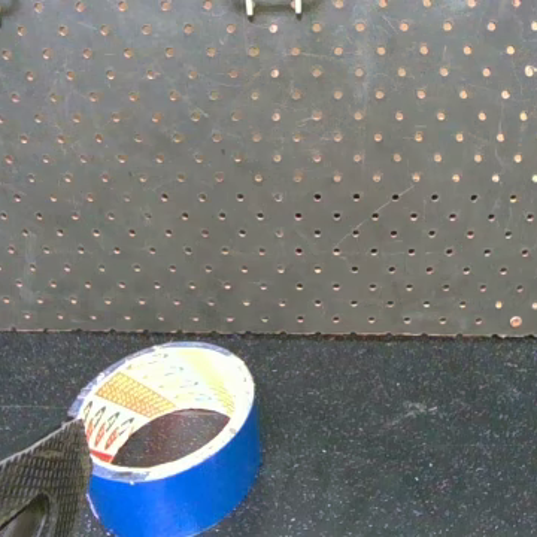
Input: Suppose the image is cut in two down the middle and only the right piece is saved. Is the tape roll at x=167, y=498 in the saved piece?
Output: no
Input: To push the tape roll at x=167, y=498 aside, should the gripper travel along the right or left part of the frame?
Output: left
